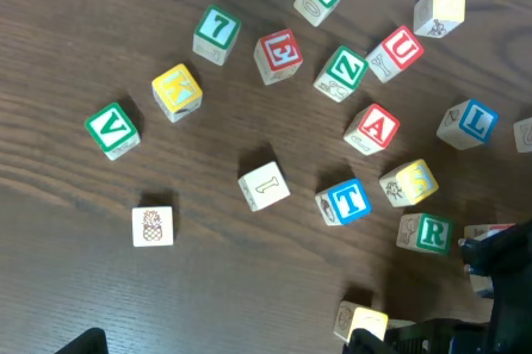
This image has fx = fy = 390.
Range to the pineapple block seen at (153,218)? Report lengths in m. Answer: around 0.298 metres
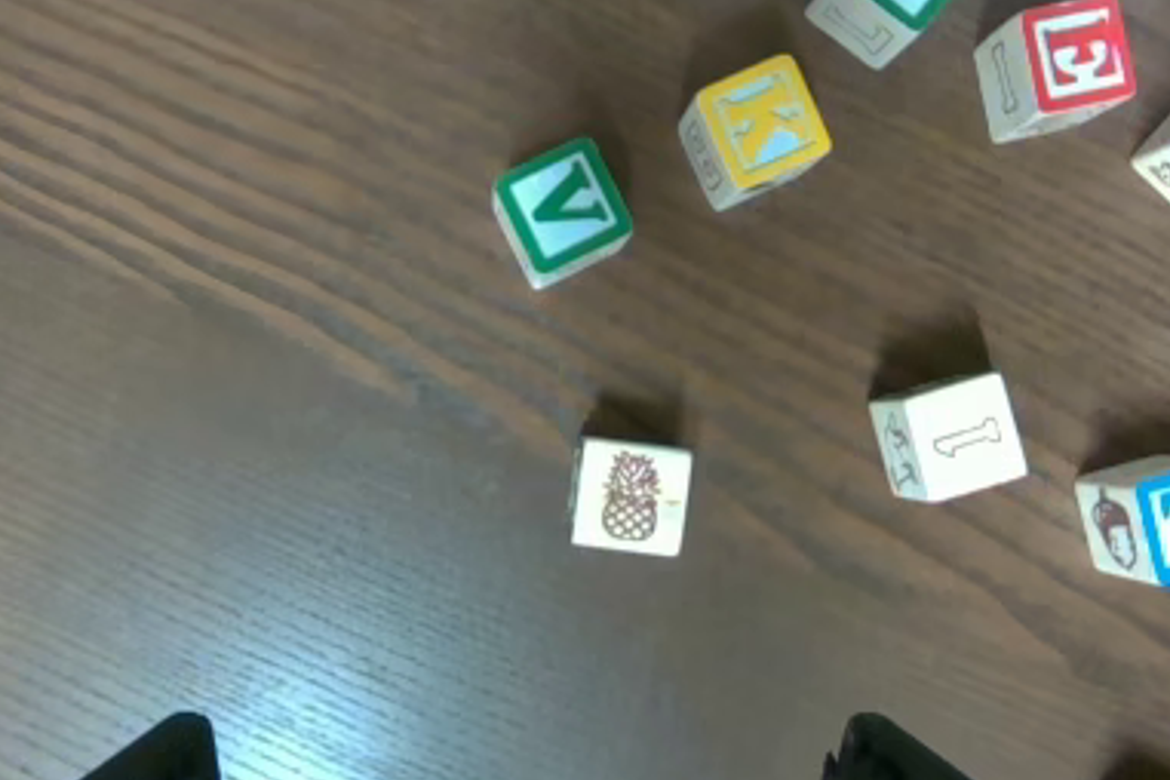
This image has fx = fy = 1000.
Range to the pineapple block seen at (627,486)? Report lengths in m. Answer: around 0.276 metres
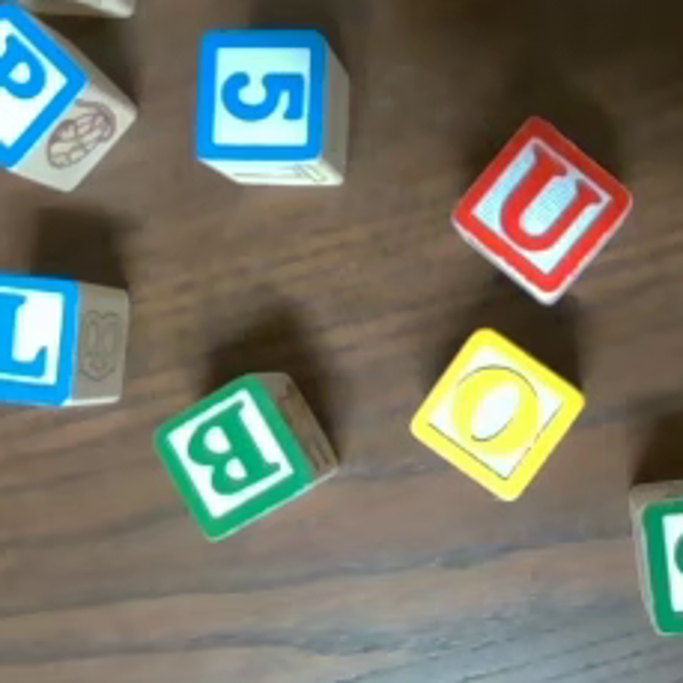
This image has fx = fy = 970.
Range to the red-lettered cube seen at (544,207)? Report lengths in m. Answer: around 0.218 metres
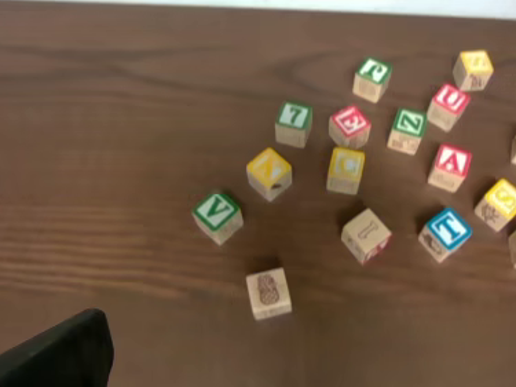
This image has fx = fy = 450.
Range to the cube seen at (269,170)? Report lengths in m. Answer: around 0.402 metres
